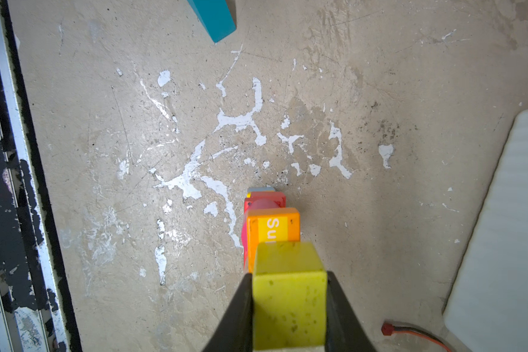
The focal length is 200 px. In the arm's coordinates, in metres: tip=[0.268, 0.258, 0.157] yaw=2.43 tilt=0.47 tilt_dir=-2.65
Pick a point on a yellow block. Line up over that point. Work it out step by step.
Yellow block: at (289, 303)
Going straight down, the gripper lands at: (283, 286)
Gap right in the picture ≈ -0.001 m
Gap up in the picture ≈ 0.006 m (measured parallel to the ground, though from here the point appears below the landing spot)
Picture right, in the arm's axes = (cos(yaw), sin(yaw)) = (cos(2.43), sin(2.43)) = (-0.757, 0.653)
Picture up, in the arm's axes = (-sin(yaw), cos(yaw)) = (-0.653, -0.757)
Move = gap right × picture right + gap up × picture up = -0.001 × (-0.757, 0.653) + 0.006 × (-0.653, -0.757) = (-0.003, -0.005) m
New position = tip + move = (0.268, 0.258) + (-0.003, -0.005) = (0.265, 0.253) m
Length of the move = √((-0.003)² + (-0.005)²) = 0.006 m
Lined up already (within 0.02 m)? 0.006 < 0.02, so yes
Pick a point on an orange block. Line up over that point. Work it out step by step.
Orange block: at (274, 229)
Going straight down, the gripper lands at: (283, 286)
Gap right in the picture ≈ -0.003 m
Gap up in the picture ≈ 0.021 m
Picture right, in the arm's axes = (cos(yaw), sin(yaw)) = (cos(2.43), sin(2.43)) = (-0.757, 0.653)
Picture up, in the arm's axes = (-sin(yaw), cos(yaw)) = (-0.653, -0.757)
Move = gap right × picture right + gap up × picture up = -0.003 × (-0.757, 0.653) + 0.021 × (-0.653, -0.757) = (-0.011, -0.018) m
New position = tip + move = (0.268, 0.258) + (-0.011, -0.018) = (0.257, 0.240) m
Length of the move = √((-0.011)² + (-0.018)²) = 0.021 m
Lined up already (within 0.02 m)? 0.021 ≥ 0.02, so no
